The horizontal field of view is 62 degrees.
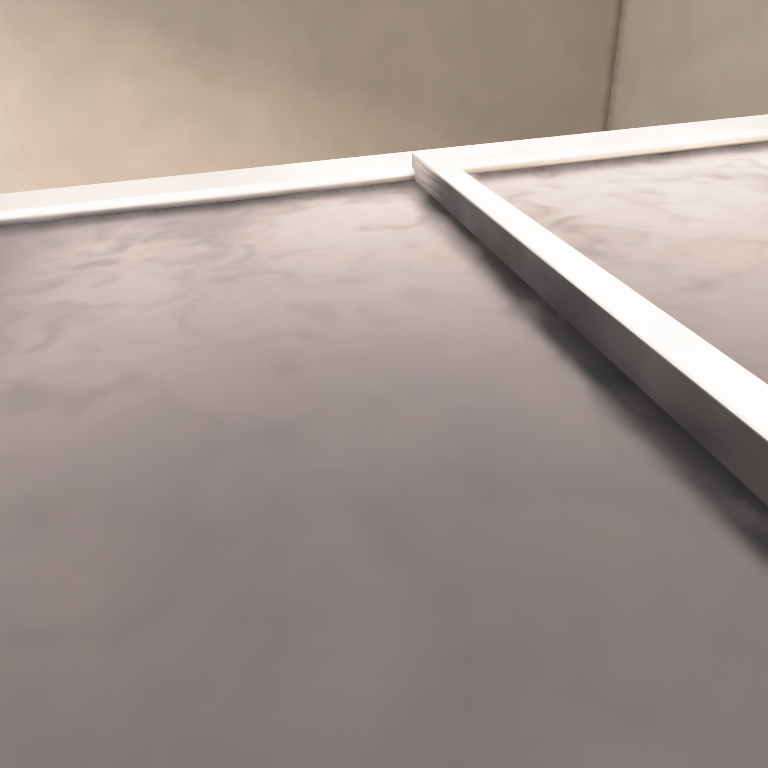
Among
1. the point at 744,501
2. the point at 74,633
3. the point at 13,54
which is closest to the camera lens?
the point at 74,633

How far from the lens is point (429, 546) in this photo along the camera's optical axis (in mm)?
140

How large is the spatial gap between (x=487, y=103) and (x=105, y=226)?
2.63 m

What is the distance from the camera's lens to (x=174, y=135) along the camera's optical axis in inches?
97.70

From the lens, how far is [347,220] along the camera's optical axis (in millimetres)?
343

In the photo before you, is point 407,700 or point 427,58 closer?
point 407,700

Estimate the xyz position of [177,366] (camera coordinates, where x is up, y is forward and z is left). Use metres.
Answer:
(0.006, 0.216, 0.070)

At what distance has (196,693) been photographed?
0.11 m

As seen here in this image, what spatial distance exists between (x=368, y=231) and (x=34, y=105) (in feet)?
8.39

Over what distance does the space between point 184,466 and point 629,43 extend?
299.3 centimetres

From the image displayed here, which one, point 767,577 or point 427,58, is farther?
point 427,58

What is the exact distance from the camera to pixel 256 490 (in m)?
0.16

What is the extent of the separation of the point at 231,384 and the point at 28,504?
0.07 m

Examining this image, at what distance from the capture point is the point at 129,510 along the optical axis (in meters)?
0.15

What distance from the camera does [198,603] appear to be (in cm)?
13.0

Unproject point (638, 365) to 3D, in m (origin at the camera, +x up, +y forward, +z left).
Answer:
(0.005, 0.189, -0.076)

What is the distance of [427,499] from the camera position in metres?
0.15

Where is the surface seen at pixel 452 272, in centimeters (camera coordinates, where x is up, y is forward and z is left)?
(4.8, 27.3, -3.0)

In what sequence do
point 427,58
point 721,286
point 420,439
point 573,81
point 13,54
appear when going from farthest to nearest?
point 573,81, point 427,58, point 13,54, point 721,286, point 420,439

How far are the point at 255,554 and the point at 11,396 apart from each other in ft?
0.38

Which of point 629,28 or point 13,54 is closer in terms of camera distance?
point 13,54

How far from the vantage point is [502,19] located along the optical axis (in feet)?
8.29

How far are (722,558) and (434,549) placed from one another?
6.0 cm
